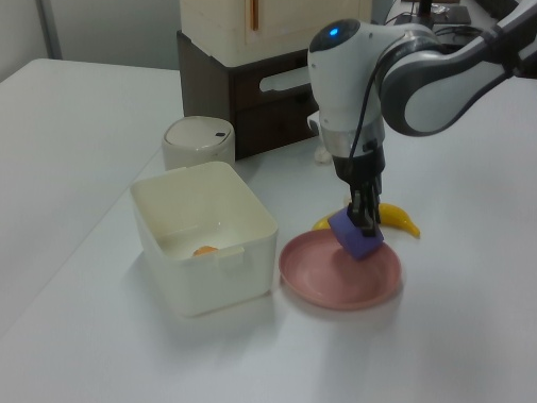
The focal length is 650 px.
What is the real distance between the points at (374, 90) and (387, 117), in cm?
8.7
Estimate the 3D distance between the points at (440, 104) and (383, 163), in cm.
19.9
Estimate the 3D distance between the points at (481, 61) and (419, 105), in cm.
8.4
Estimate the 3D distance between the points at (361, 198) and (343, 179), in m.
0.04
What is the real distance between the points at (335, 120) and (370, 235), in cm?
23.4
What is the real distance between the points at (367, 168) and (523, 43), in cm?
27.1
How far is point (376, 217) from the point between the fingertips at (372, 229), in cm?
2.0
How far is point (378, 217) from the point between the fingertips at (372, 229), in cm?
2.1
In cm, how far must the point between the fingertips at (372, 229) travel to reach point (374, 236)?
2.2
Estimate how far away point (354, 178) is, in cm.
96.2
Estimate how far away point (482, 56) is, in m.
0.76
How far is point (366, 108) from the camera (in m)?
0.89
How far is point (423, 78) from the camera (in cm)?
76.9
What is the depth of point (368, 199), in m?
1.00
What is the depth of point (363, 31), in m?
0.84
